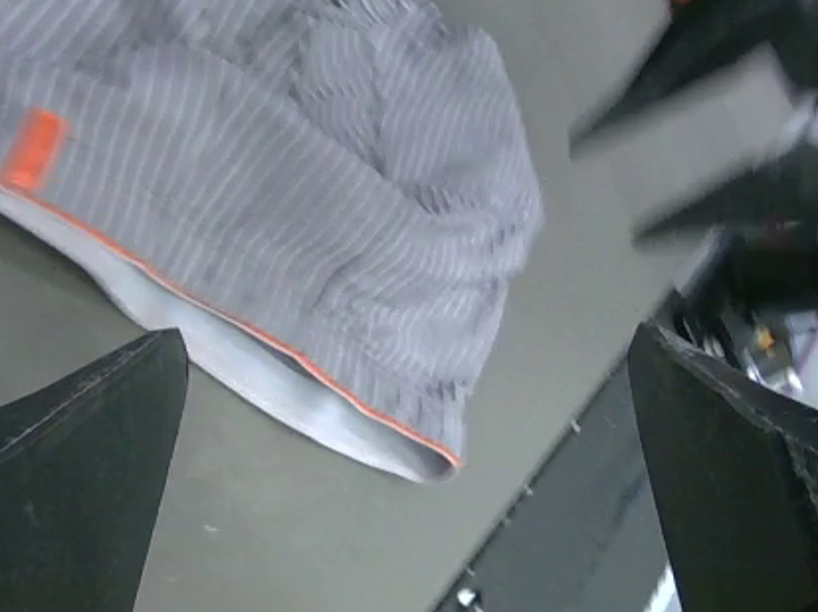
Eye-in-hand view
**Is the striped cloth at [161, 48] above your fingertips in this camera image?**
yes

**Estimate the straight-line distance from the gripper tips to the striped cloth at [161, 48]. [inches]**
8.2 in

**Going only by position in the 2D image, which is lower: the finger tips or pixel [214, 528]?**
pixel [214, 528]

